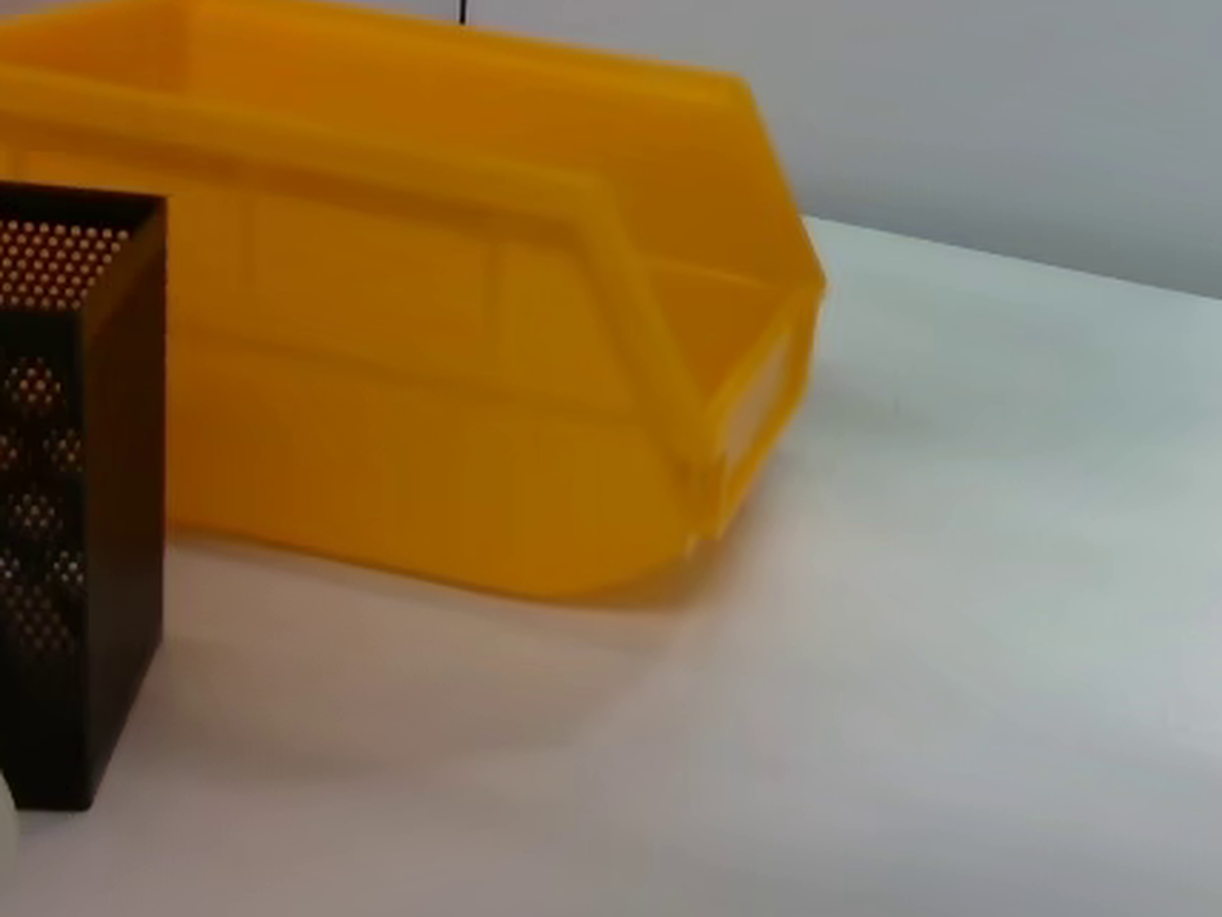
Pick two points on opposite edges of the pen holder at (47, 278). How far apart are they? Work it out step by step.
Actual size ≈ 13.0 cm
Edges: (47, 189), (47, 809)
Size in the image = 809 - 189 = 620 px
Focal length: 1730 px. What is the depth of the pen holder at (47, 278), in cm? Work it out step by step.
Distance from the camera = focal length · actual size / size in the image = 1730 · 13.0 / 620 = 36.3 cm
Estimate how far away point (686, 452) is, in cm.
42.5
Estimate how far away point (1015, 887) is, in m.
0.375
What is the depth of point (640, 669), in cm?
43.4
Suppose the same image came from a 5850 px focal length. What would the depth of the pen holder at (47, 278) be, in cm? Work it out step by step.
Distance from the camera = focal length · actual size / size in the image = 5850 · 13.0 / 620 = 122.7 cm
